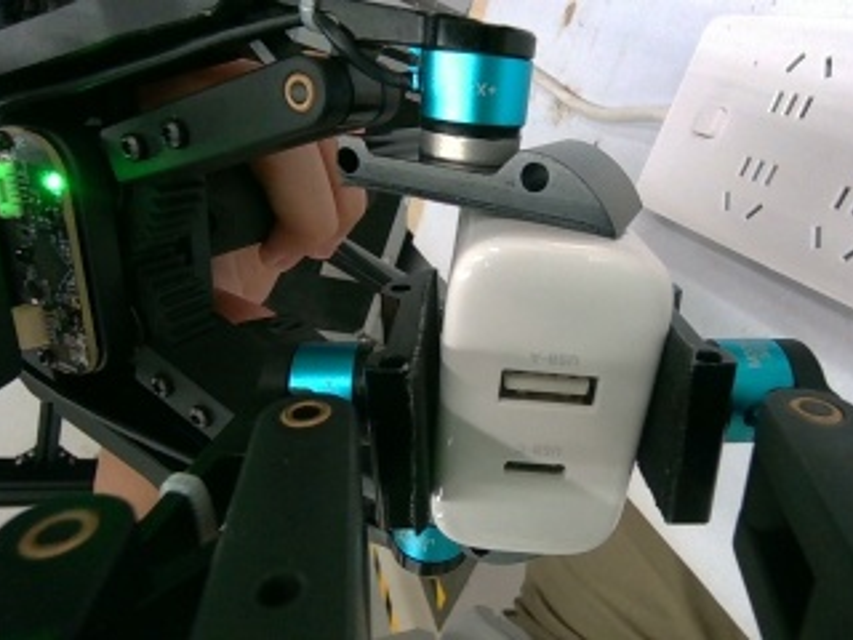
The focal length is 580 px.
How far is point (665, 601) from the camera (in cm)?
41.2
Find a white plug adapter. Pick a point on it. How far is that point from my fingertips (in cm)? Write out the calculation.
Where the fingertips would meet: at (513, 363), depth ≈ 11.2 cm
White plug adapter: at (561, 294), depth ≈ 8.4 cm
Ahead = object depth - fingertip depth = 8.4 - 11.2 = -2.8 cm
Right of the fingertips ≈ 0.5 cm
Down from the fingertips ≈ -1.2 cm
Total distance = √(ahead² + right² + down²) = √((-2.8)² + 0.5² + (-1.2)²) = 3.1 cm
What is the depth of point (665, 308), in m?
0.09
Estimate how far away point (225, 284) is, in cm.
15.6
